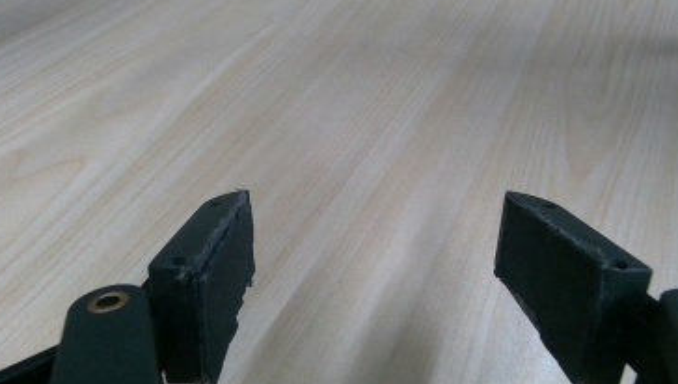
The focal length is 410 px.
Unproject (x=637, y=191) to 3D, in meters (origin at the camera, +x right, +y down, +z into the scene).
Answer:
(0.121, 0.000, 0.162)

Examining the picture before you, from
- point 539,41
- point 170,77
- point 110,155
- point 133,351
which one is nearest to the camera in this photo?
point 133,351

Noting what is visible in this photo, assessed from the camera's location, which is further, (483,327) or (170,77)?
(170,77)

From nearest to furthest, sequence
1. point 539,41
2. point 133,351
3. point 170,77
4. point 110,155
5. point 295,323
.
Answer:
point 133,351, point 295,323, point 110,155, point 170,77, point 539,41

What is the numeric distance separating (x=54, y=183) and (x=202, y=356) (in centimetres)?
11.5

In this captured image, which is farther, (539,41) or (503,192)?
(539,41)

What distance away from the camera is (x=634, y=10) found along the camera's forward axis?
239 mm

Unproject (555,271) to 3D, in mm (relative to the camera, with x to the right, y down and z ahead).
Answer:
(42, 15, 78)

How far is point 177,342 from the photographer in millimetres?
68

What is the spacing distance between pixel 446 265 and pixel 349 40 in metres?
0.13

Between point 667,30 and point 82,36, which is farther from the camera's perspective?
point 667,30

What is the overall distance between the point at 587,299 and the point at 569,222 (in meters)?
0.02

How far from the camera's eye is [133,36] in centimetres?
19.5

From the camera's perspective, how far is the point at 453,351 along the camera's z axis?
122mm

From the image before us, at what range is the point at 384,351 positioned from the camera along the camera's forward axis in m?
0.12

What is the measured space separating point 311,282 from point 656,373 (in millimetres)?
91

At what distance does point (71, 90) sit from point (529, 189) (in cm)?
19.4

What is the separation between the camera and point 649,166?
16.9cm

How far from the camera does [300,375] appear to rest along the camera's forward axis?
11.5cm

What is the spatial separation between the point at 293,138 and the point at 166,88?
62 mm

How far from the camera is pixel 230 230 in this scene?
81 millimetres

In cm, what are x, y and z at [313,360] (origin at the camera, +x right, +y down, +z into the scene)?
(-0.7, 4.9, 11.8)

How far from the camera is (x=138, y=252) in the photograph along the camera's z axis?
13.3cm
